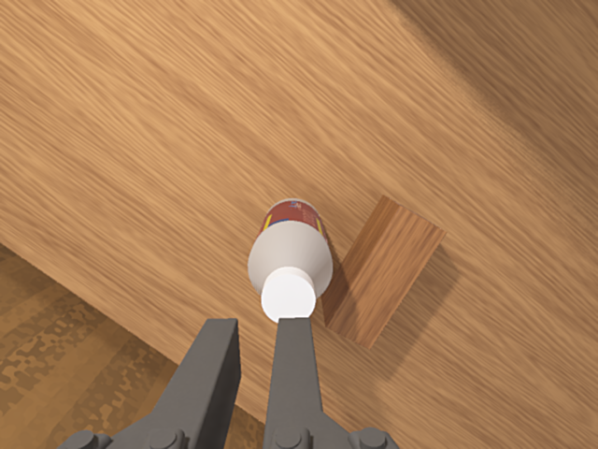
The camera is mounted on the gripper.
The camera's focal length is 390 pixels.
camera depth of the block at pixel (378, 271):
33cm
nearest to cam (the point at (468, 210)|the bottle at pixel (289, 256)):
the bottle at pixel (289, 256)
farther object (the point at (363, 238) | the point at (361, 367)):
the point at (361, 367)
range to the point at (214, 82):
36cm
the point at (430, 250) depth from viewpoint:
33cm
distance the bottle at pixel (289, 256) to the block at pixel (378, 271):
12cm
